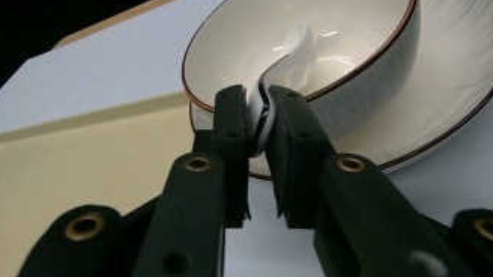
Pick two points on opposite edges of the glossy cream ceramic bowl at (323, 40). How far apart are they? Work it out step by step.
True size ≈ 11.2 cm
Opposite edges: (199, 30), (417, 49)
Apparent size = √((417 − 199)² + (49 − 30)²) = 219 px
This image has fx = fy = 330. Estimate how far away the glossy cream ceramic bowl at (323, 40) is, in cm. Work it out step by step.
Depth = focal length × true size ÷ apparent size = 330 × 11.2 ÷ 219 = 16.9 cm
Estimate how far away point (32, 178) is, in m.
0.323
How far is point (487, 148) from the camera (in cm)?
14.7
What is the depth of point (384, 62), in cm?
11.5
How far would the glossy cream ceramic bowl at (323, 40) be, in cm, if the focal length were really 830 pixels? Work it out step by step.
Depth = focal length × true size ÷ apparent size = 830 × 11.2 ÷ 219 = 42.4 cm
